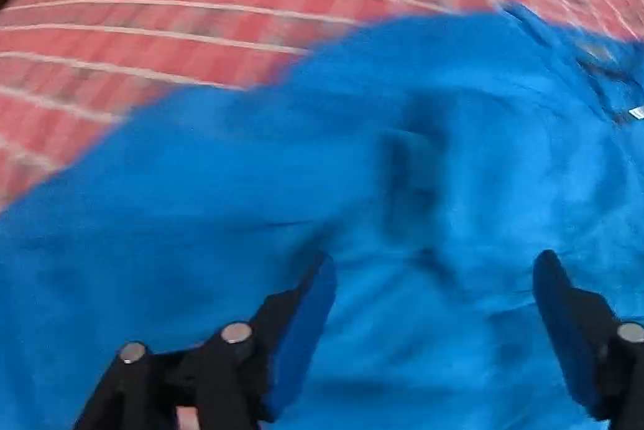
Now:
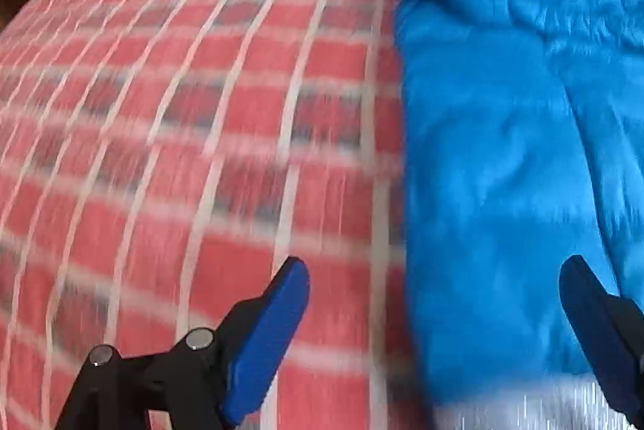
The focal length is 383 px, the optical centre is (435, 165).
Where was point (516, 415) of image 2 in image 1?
out of view
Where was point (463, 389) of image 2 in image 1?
out of view
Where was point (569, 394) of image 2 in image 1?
out of view
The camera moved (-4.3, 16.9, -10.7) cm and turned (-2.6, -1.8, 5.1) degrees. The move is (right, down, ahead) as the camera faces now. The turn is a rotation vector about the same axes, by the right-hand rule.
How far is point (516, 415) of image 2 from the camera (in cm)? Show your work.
Same point in image 1: out of view, so can't triangulate
Estimated depth ≈ 11.6 cm
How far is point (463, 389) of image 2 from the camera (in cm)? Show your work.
Same point in image 1: out of view, so can't triangulate
Estimated depth ≈ 12.2 cm
